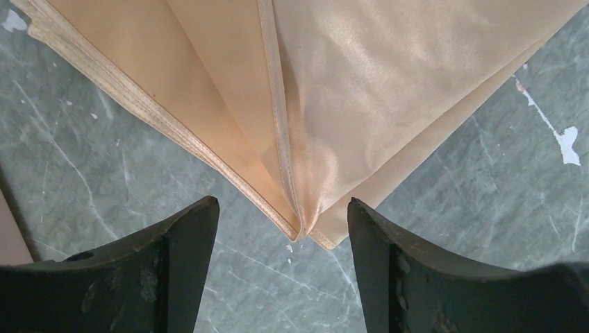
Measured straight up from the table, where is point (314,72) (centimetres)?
0.0
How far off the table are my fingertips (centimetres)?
6.1
